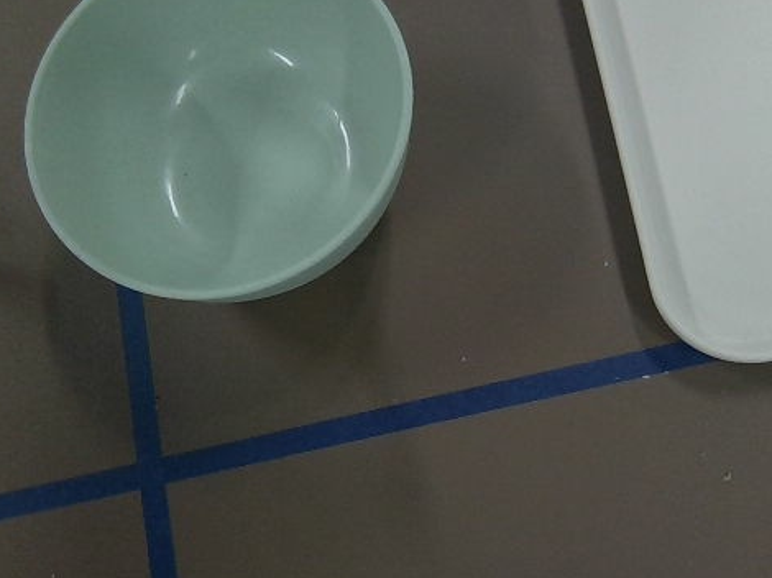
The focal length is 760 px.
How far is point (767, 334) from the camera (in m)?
0.277
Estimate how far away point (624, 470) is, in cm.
27.6
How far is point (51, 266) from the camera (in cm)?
31.3
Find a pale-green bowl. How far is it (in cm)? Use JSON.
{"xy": [220, 112], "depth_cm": 30.6}
